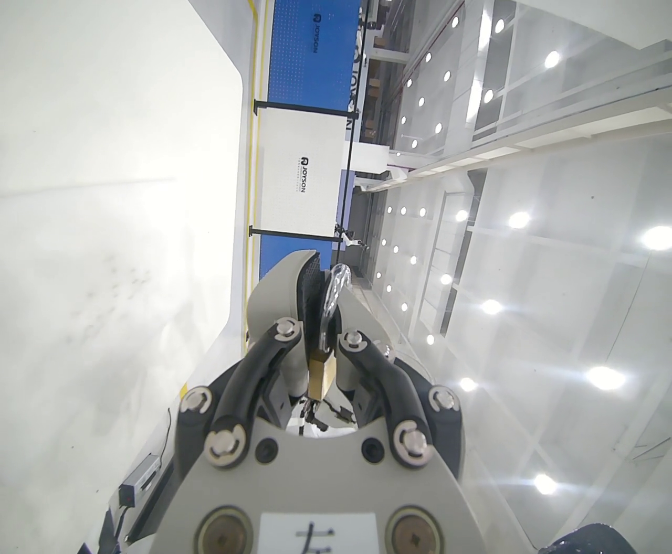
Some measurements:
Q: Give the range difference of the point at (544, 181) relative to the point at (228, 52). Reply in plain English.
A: by 4.34 m
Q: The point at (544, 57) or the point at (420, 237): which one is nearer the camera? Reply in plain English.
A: It's the point at (544, 57).
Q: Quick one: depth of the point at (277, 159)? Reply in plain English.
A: I'd estimate 3.05 m.
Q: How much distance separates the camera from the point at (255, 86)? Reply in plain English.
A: Maybe 2.72 m.
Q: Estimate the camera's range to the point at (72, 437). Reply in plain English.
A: 0.22 m.
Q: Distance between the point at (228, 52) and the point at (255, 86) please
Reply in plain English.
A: roughly 0.83 m
